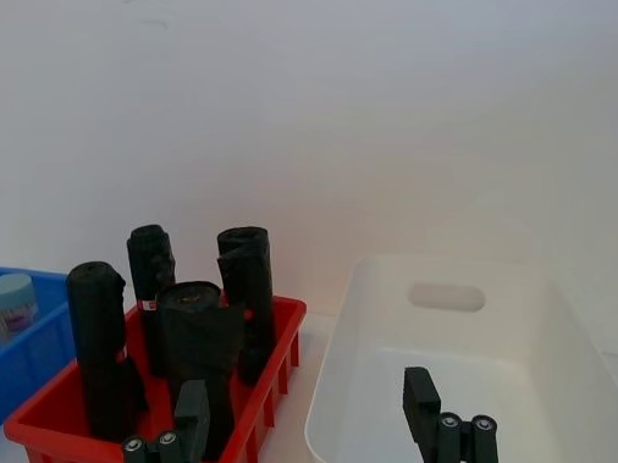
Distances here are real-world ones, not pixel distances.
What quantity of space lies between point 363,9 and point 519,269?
0.30 meters

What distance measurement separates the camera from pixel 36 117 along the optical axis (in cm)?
62.1

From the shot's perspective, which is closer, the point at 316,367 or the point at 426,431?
the point at 426,431

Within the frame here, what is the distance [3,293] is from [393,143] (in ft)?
1.46

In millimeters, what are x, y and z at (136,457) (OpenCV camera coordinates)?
(-50, 65, 136)

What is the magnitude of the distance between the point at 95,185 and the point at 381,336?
0.42m

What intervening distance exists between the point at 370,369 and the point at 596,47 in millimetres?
375

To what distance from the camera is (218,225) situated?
0.62m

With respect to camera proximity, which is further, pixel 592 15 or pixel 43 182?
pixel 43 182

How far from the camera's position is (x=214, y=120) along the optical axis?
1.839ft

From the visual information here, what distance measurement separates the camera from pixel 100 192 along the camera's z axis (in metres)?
0.65

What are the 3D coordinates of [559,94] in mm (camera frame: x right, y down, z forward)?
(236, -129, 457)

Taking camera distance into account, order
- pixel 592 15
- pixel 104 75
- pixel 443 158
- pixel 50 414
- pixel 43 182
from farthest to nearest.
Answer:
pixel 43 182, pixel 104 75, pixel 443 158, pixel 592 15, pixel 50 414

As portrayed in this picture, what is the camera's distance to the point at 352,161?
538 mm

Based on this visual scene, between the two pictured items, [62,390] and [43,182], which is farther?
[43,182]

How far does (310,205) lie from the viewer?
1.886ft

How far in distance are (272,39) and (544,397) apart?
43.9 centimetres

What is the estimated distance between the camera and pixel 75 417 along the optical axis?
402 mm

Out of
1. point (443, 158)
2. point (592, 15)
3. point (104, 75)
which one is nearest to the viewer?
point (592, 15)

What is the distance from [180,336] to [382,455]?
21.5cm

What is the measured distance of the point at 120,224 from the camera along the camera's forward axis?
2.167 feet

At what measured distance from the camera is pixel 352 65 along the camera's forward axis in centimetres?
49.5

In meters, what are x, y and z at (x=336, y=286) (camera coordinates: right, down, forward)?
(0.035, 0.070, 0.614)
